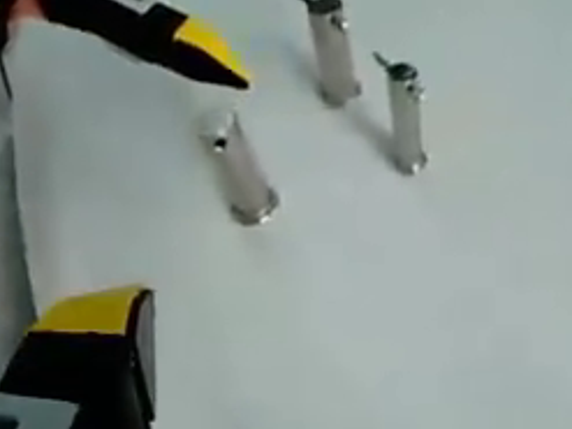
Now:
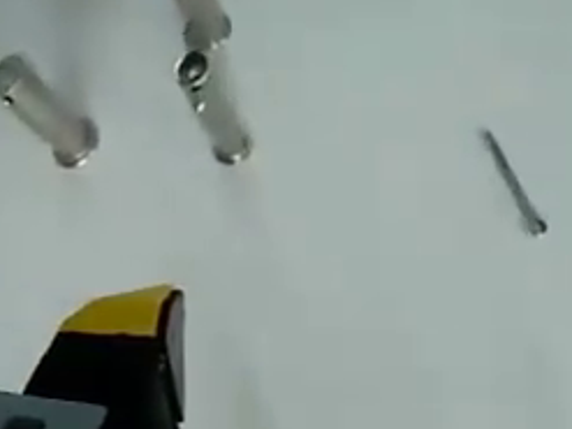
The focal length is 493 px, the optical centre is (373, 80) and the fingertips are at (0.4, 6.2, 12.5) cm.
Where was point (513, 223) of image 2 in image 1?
out of view
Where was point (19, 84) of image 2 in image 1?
[230, 127]
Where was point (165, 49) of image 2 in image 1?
[308, 112]
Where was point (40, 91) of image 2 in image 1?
[241, 139]
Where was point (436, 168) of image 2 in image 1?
[564, 129]
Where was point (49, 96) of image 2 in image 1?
[246, 146]
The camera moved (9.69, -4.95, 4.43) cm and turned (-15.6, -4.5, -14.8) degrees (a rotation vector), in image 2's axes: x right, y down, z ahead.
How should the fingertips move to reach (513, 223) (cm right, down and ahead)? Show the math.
Match in image 1: out of view, so can't triangulate
Depth ≈ 19.2 cm
Right of the camera ≈ 5.8 cm
Down from the camera ≈ 5.9 cm
Offset = (right, down, depth) - fingertips = (5.8, 5.9, 19.2) - (0.4, 6.2, 12.5) = (5.4, -0.3, 6.7) cm
Is that point where the fingertips would close? no
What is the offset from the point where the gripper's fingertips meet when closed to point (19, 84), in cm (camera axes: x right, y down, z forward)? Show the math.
Match in image 1: (230, 127)
Lens distortion: too large to triangulate
Depth ≈ 15.4 cm
Right of the camera ≈ -13.6 cm
Down from the camera ≈ 0.2 cm
Offset = (right, down, depth) - fingertips = (-13.6, 0.2, 15.4) - (0.4, 6.2, 12.5) = (-14.0, -6.0, 2.9) cm
Is that point where the fingertips would close? no
